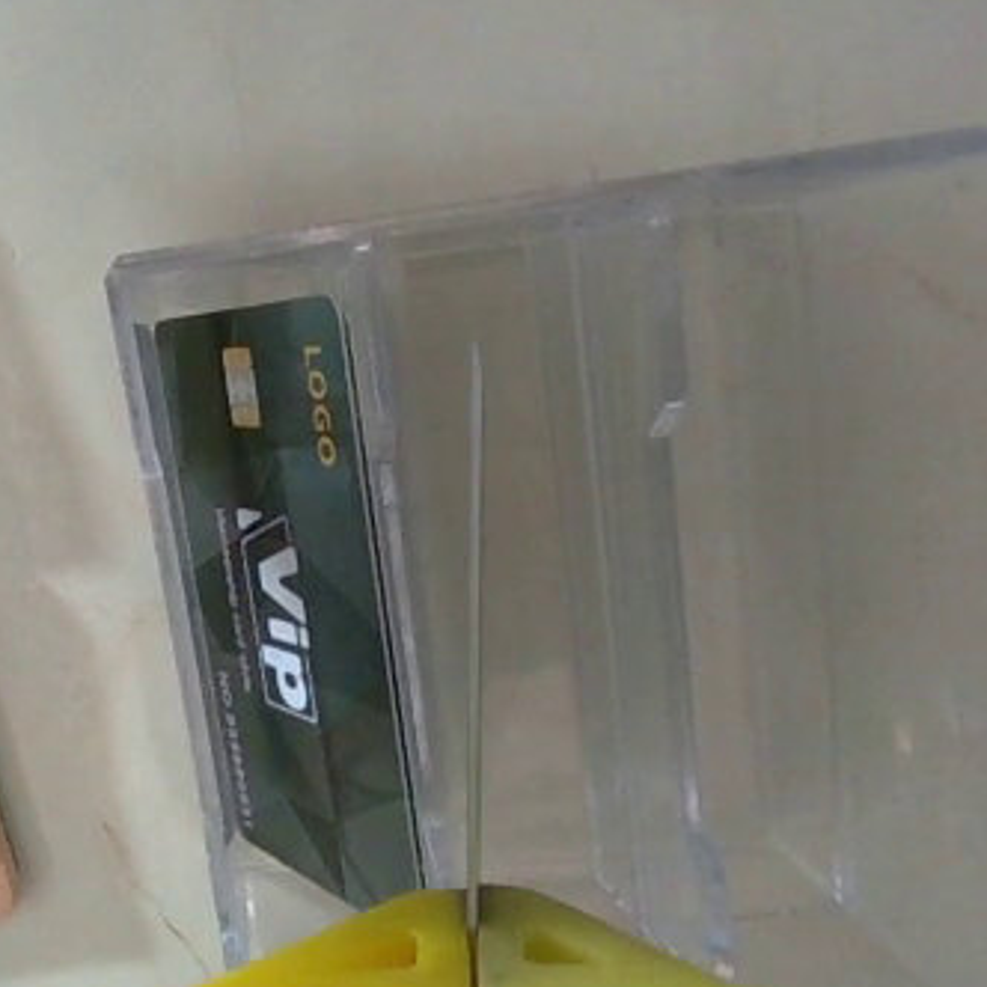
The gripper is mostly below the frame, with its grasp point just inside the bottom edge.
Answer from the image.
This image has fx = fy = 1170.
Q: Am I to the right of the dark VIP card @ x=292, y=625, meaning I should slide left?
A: yes
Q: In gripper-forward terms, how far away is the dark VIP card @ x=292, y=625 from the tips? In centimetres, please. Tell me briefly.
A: Approx. 6.7 cm.
